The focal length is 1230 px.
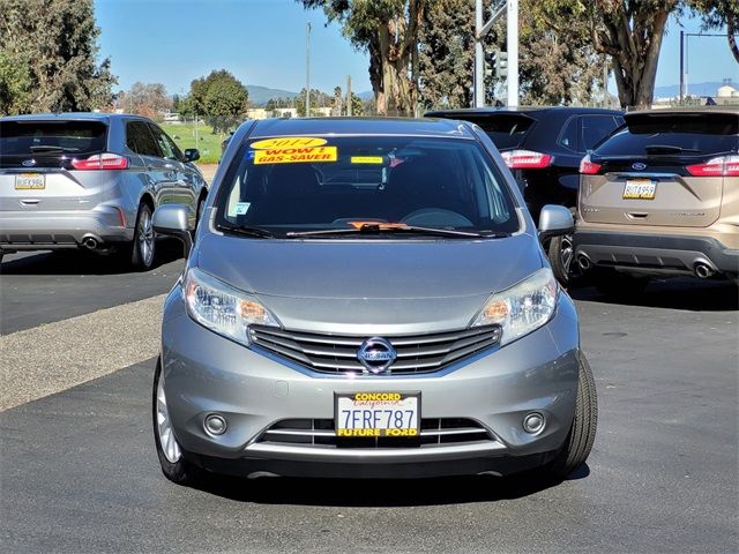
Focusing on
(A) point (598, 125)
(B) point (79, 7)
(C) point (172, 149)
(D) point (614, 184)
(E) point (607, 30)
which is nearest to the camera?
(D) point (614, 184)

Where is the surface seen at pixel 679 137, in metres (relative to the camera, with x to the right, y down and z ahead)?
(2.68, -1.20, 10.65)

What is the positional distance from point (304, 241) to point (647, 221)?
576cm

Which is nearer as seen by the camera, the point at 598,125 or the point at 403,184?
the point at 403,184

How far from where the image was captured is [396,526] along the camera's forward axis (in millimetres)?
4965

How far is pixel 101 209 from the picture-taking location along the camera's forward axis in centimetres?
1332

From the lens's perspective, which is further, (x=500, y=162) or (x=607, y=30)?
(x=607, y=30)

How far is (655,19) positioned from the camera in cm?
3384

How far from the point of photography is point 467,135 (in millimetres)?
6500

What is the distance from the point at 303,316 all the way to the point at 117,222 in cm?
902

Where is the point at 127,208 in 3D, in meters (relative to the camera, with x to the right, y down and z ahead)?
(-2.67, -0.76, 13.62)

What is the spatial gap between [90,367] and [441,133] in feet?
10.8

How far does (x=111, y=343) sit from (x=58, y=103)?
180 ft

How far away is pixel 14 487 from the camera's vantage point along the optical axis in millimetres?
5488

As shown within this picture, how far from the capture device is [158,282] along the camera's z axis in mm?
13312

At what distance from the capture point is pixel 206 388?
4.88 m

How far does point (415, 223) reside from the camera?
591 centimetres

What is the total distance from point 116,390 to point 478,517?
3264 millimetres

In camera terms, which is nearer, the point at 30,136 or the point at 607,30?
the point at 30,136

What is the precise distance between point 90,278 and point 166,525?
9.11 metres

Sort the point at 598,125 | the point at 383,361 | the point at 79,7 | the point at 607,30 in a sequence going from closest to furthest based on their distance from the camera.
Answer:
the point at 383,361, the point at 598,125, the point at 607,30, the point at 79,7

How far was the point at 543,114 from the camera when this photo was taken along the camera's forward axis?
41.5ft

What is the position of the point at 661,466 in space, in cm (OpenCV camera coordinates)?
(139, 90, 586)
